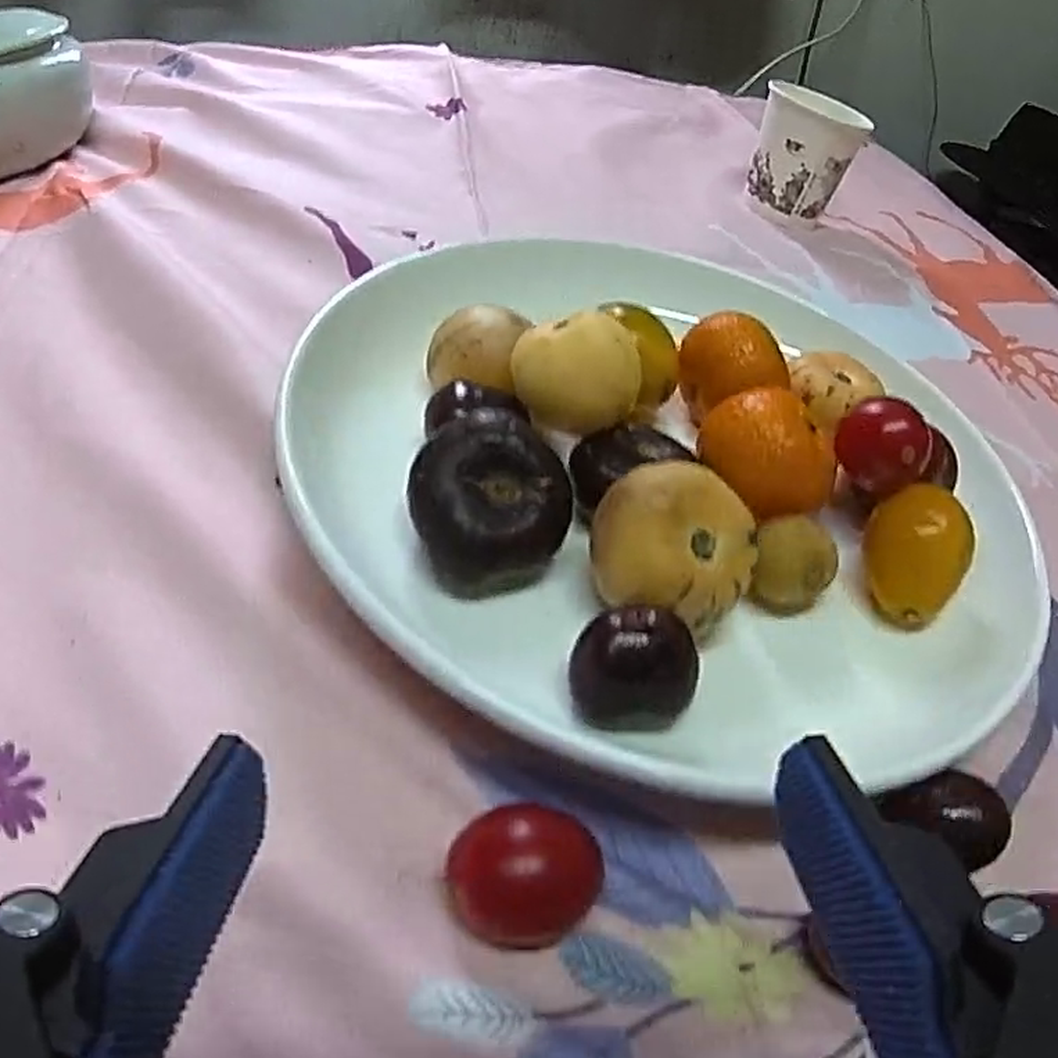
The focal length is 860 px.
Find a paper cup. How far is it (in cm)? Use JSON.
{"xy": [810, 155], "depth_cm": 47.0}
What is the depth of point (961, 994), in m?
0.067
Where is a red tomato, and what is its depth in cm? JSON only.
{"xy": [526, 872], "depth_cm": 15.8}
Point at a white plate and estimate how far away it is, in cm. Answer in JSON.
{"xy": [366, 530], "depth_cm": 23.4}
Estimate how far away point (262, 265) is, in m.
0.358
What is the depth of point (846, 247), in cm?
49.1
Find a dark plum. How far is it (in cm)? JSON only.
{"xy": [632, 664], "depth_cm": 19.6}
